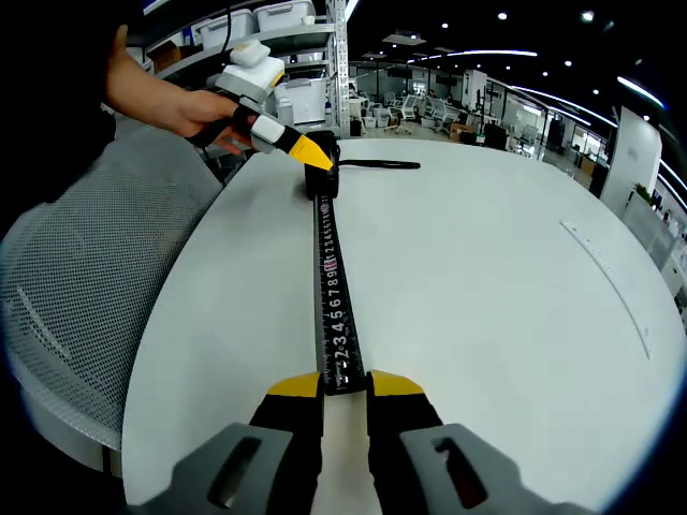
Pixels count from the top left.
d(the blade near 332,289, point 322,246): 5.4 cm
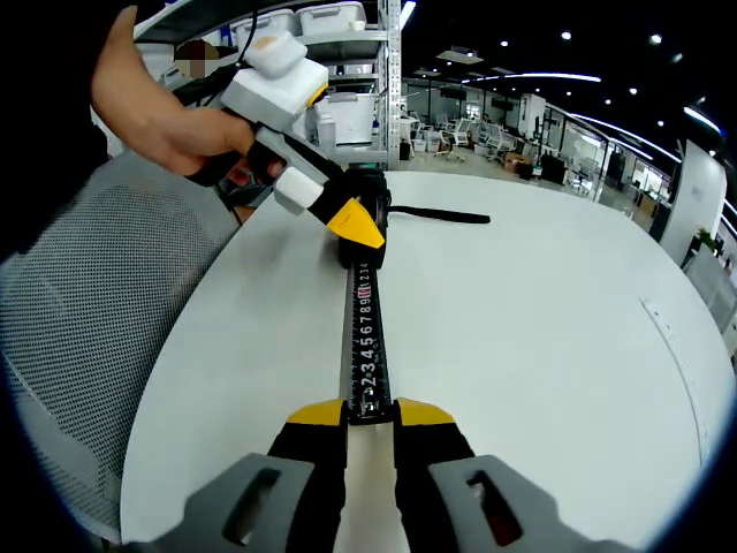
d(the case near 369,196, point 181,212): 24.4 cm
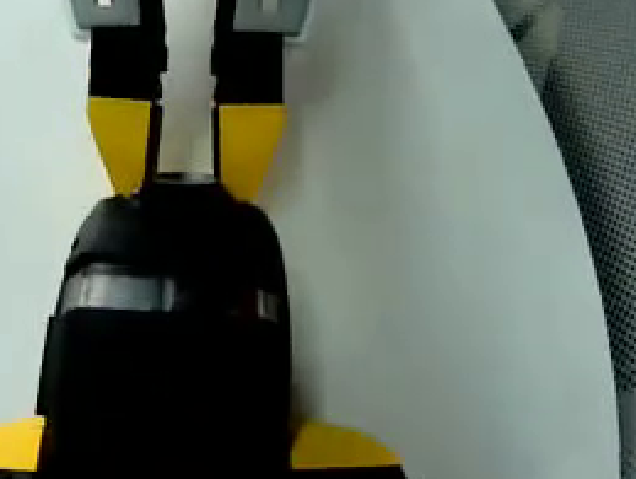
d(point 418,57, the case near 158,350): 21.7 cm
